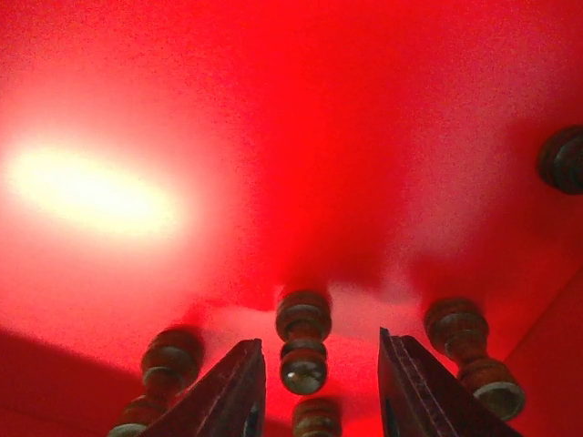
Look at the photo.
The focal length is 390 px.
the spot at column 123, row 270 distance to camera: 4.2in.
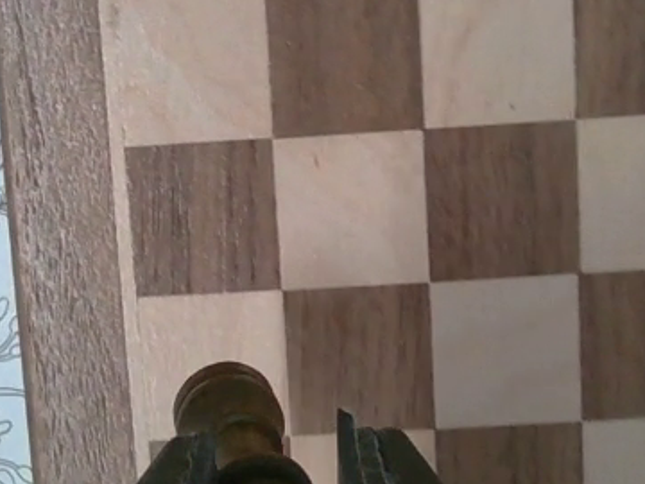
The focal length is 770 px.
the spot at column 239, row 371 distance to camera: 5.1in.
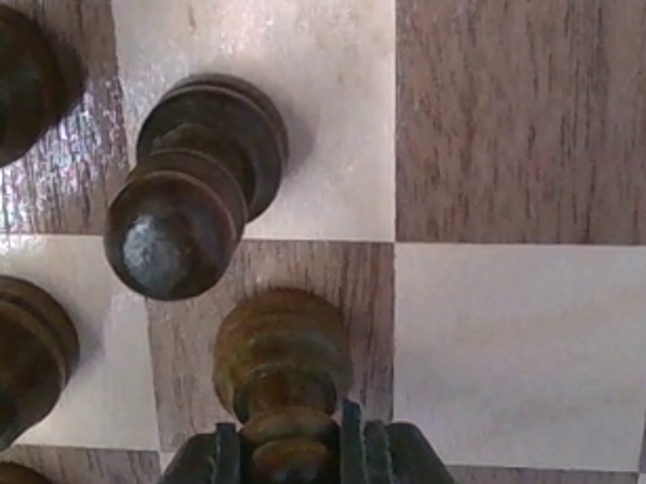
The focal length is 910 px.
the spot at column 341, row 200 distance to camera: 4.0in.
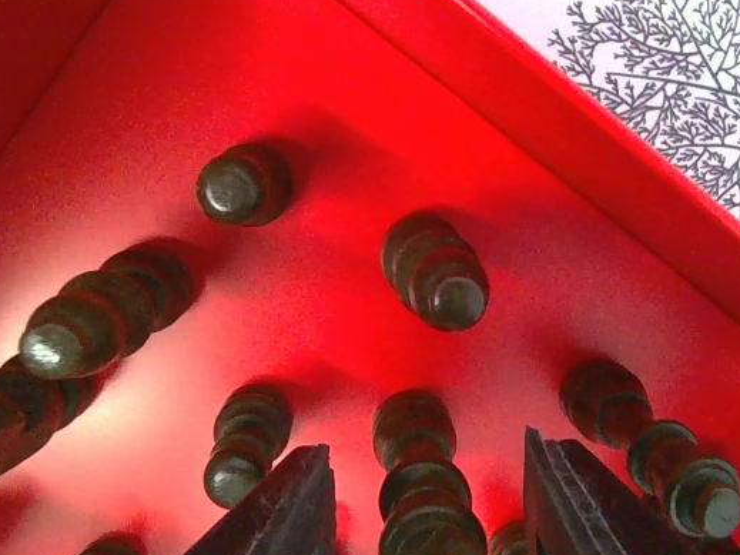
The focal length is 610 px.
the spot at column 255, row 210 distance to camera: 3.9in.
